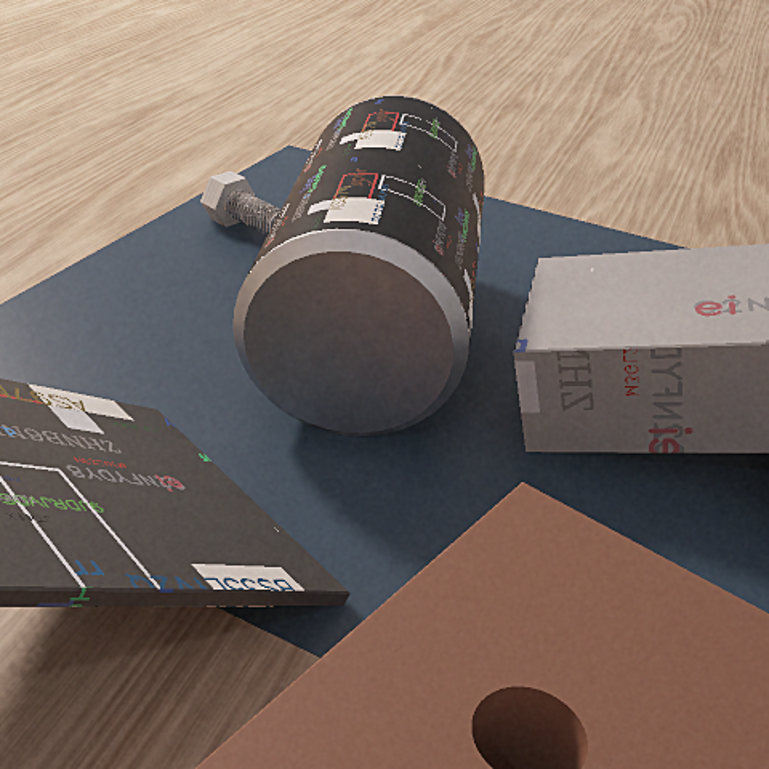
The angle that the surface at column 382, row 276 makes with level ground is 90°.
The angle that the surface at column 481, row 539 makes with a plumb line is 90°.
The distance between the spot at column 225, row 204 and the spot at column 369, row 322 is 15.5 cm.
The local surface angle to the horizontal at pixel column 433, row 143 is 25°.
